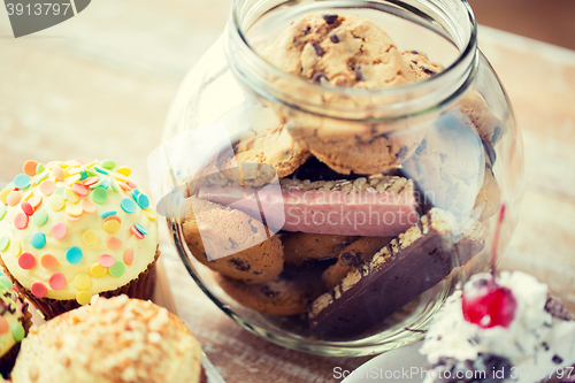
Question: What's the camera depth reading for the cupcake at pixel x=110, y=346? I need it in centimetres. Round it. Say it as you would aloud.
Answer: twenty-nine centimetres

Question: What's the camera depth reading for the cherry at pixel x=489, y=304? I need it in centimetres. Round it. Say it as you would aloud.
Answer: twenty-seven centimetres

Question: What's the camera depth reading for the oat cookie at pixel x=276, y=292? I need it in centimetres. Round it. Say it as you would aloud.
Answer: thirty-six centimetres

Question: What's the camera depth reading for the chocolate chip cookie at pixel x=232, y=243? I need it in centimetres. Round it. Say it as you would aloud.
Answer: thirty-three centimetres

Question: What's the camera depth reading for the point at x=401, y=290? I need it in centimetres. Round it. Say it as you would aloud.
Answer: thirty-four centimetres

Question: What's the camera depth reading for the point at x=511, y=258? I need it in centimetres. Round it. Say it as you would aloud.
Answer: forty-three centimetres

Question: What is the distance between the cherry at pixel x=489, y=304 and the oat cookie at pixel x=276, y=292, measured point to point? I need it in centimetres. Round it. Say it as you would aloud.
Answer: twelve centimetres

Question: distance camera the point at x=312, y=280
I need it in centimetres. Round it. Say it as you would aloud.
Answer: thirty-six centimetres

